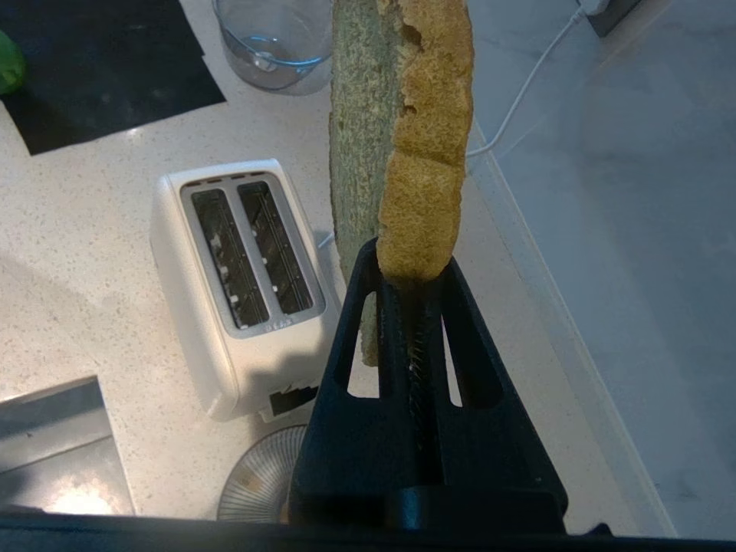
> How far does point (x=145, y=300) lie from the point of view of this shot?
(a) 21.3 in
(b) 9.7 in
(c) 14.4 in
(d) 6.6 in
(a)
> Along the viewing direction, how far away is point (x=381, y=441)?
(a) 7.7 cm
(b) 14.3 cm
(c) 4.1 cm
(a)
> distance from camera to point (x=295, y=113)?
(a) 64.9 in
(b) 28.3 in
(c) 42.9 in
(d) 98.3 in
(b)
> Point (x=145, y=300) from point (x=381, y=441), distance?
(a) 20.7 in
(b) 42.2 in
(a)
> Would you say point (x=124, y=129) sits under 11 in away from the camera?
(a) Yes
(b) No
(b)
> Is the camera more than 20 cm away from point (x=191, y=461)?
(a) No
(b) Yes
(b)
